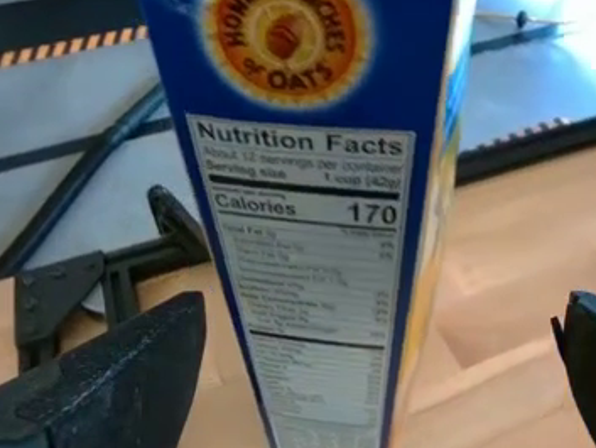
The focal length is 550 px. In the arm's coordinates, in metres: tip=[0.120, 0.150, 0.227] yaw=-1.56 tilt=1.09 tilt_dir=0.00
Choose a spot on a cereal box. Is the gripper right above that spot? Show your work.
Cereal box: at (321, 195)
Spot straight below the gripper: below the picture
Gap right in the picture ~ -0.012 m
Gap up in the picture ~ 0.020 m
Picture right, in the arm's axes = (cos(yaw), sin(yaw)) = (cos(-1.56), sin(-1.56)) = (0.011, -1.000)
Picture up, in the arm's axes = (-sin(yaw), cos(yaw)) = (1.000, 0.011)
Move = gap right * picture right + gap up * picture up = -0.012 * (0.011, -1.000) + 0.020 * (1.000, 0.011) = (0.020, 0.012) m
Target = tip + move = (0.120, 0.150) + (0.020, 0.012) = (0.140, 0.162) m
Length of the move = sqrt(0.020**2 + 0.012**2) = 0.023 m
Lined up (within 0.02 m)? 0.023 >= 0.02, so no
